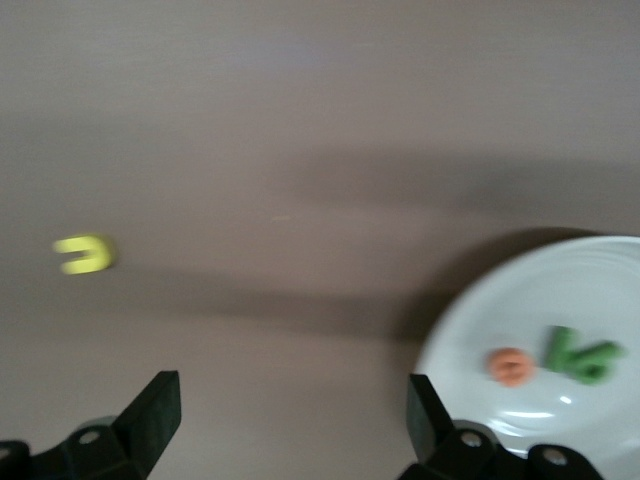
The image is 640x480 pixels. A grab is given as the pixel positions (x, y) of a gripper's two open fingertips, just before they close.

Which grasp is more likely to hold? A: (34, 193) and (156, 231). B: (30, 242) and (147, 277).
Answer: B

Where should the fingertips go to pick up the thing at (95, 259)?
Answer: [[57, 254], [127, 246]]

